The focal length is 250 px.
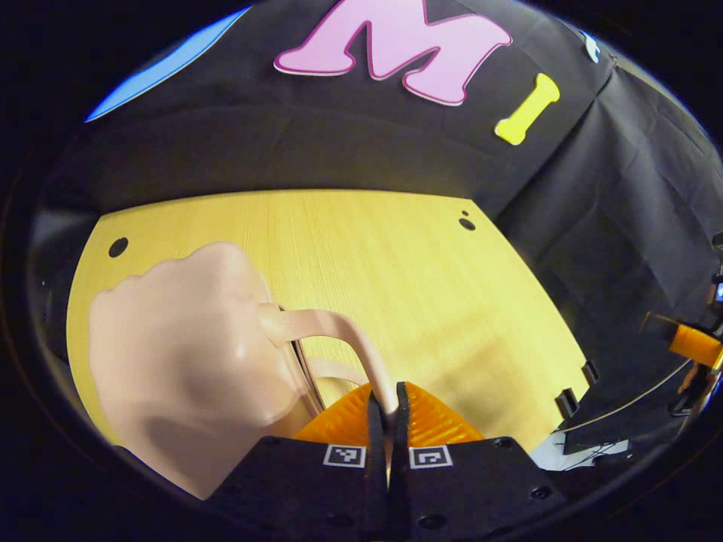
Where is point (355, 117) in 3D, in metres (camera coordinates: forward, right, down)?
(0.356, -0.023, -0.313)

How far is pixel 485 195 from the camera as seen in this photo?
2.324 ft

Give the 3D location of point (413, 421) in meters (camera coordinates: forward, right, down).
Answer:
(0.086, 0.020, 0.075)

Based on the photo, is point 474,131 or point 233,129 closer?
point 233,129

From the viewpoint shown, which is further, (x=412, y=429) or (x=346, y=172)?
(x=346, y=172)

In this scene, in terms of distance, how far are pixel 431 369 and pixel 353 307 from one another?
16.1cm

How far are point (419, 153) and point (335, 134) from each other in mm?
208

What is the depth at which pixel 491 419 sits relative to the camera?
0.281 m

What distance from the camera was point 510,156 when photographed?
1.803ft

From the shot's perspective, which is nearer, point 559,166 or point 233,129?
point 233,129

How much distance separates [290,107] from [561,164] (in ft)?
2.892

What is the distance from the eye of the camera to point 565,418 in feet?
0.882

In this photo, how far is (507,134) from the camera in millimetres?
466

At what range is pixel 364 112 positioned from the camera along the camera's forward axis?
350 millimetres

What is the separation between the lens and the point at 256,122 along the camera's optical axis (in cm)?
29.9

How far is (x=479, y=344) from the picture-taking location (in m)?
0.383

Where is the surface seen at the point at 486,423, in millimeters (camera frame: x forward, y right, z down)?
(275, 186, 277)

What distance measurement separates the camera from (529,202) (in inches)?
29.30

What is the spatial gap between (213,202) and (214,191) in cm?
2.6

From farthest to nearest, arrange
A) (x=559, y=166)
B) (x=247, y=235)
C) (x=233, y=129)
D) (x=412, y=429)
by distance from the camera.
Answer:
(x=559, y=166), (x=247, y=235), (x=233, y=129), (x=412, y=429)

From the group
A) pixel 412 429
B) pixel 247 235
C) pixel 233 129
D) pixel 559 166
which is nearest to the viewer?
pixel 412 429

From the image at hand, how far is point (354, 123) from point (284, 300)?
36.6cm

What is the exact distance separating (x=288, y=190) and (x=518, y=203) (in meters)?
0.827
